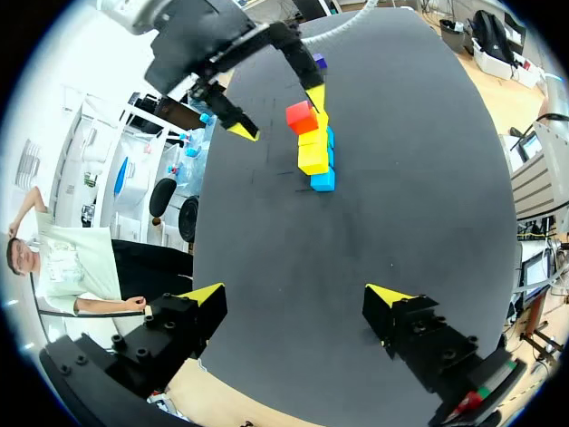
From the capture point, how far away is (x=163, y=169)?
4.793 ft

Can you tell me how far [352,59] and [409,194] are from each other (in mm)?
342

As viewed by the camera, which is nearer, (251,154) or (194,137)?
(251,154)

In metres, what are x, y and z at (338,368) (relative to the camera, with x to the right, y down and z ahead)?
(0.087, 0.260, 0.232)

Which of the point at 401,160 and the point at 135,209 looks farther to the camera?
the point at 135,209

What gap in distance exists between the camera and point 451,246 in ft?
0.618

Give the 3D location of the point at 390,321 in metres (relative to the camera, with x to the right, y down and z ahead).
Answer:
(0.047, 0.048, 0.065)

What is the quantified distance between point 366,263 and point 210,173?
0.418 m

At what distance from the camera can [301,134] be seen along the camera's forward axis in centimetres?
23.7

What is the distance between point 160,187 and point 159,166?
619mm

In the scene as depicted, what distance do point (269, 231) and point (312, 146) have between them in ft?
0.577

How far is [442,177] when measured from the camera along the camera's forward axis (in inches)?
8.18

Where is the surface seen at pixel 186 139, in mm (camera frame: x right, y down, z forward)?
(-758, -570, 1246)

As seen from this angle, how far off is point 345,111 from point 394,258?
0.883 feet

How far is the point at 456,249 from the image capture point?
0.184m

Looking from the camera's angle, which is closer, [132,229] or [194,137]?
[132,229]

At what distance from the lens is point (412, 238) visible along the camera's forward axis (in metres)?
0.222

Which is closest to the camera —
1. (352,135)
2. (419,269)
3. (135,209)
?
(419,269)

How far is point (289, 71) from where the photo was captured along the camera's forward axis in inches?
15.78

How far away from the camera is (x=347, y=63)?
12.56 inches

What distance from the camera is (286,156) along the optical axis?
13.88 inches

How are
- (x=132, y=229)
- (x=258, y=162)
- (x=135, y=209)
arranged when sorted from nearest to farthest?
1. (x=258, y=162)
2. (x=132, y=229)
3. (x=135, y=209)

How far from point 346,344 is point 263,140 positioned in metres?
0.421
